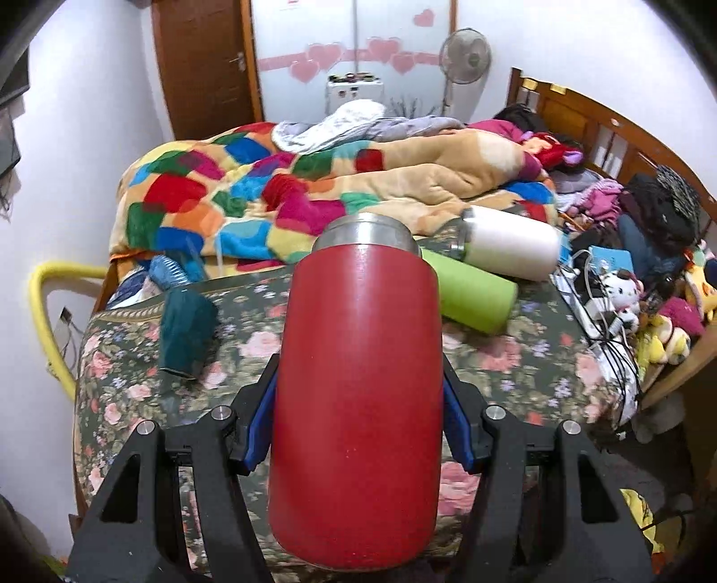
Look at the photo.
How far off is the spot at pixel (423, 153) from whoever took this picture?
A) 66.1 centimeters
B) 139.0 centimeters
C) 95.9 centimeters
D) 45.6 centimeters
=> A)
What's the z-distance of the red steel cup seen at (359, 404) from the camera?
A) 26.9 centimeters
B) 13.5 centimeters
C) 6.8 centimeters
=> C)
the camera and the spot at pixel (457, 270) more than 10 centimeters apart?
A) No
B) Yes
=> B)
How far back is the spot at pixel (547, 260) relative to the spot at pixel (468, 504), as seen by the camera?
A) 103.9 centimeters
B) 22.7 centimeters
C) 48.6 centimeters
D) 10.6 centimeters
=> D)
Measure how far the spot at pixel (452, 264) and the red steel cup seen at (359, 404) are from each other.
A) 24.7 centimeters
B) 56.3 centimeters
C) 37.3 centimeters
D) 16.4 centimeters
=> A)
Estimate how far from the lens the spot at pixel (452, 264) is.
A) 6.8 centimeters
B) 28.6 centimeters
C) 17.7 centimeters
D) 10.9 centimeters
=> B)
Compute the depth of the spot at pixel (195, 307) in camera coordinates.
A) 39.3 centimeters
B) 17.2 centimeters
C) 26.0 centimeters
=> C)
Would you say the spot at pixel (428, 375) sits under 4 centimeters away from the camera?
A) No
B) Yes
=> A)
